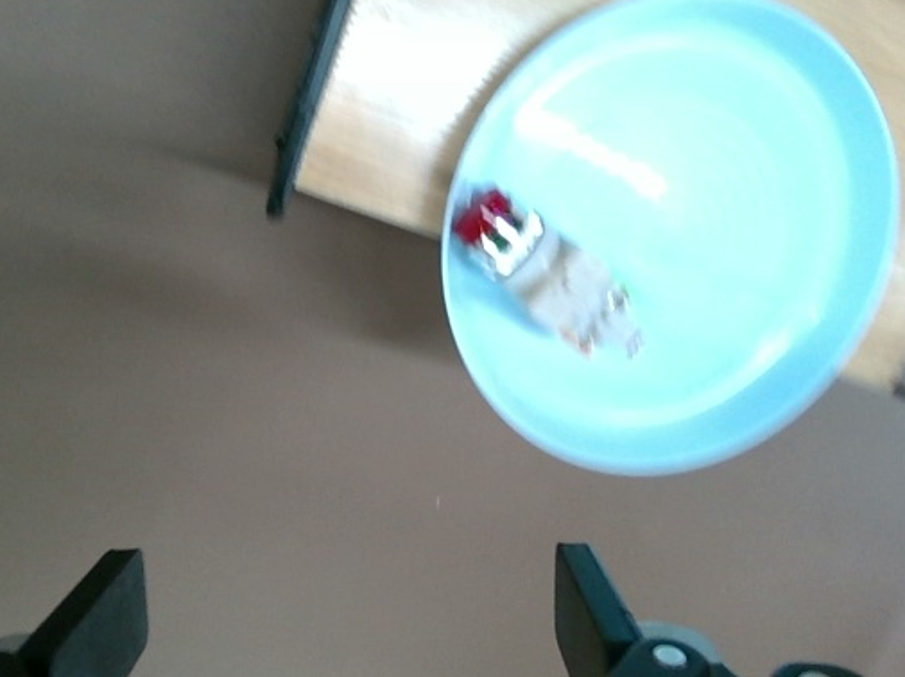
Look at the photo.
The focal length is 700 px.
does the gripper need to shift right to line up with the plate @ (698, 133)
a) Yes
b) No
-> a)
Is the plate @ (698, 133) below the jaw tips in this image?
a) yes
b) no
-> b)
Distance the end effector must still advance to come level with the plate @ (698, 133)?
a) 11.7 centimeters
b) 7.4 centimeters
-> a)
